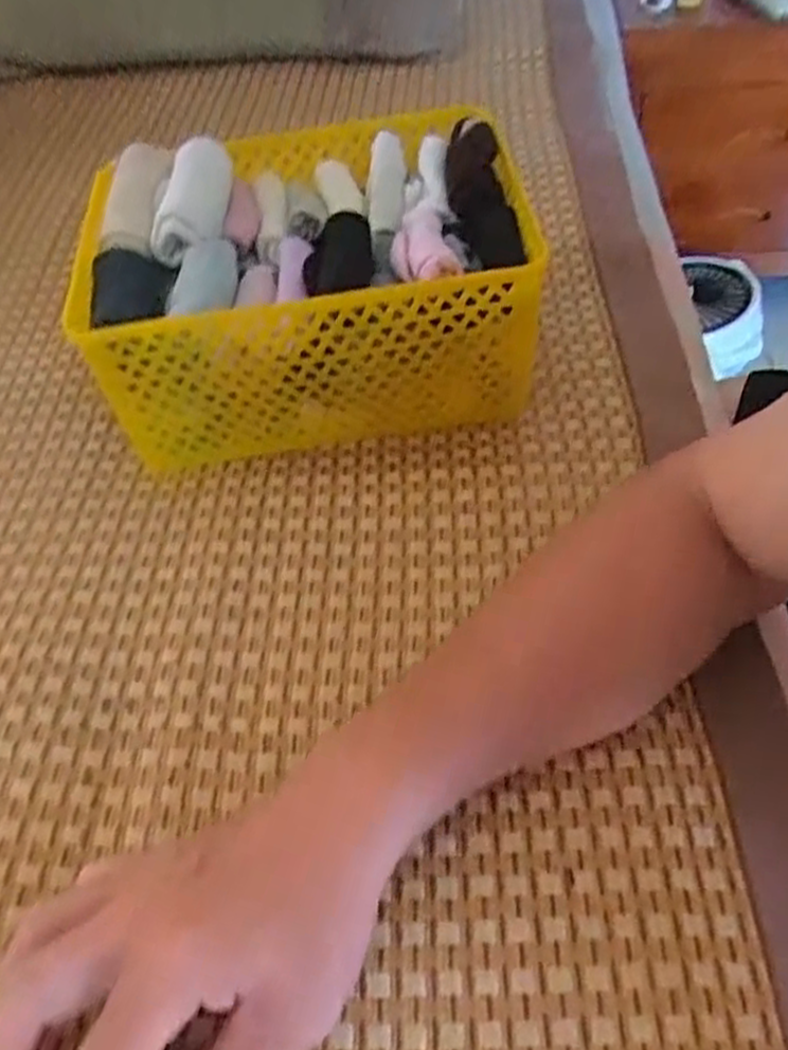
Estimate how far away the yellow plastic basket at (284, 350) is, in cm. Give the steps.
Edge pixels: (62, 326), (547, 250)
True size: about 33.2 cm
Size in pixels = sqrt((547 - 62)^2 + (326 - 250)^2) = 491 px
Focal length: about 830 px
Depth = focal length * true size / size in pixels = 830 * 33.2 / 491 = 56.1 cm
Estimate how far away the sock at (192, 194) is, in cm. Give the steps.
Edge pixels: (216, 140), (173, 267)
True size: about 8.6 cm
Size in pixels = sqrt((216 - 173)^2 + (267 - 140)^2) = 134 px
Depth = focal length * true size / size in pixels = 830 * 8.6 / 134 = 53.3 cm
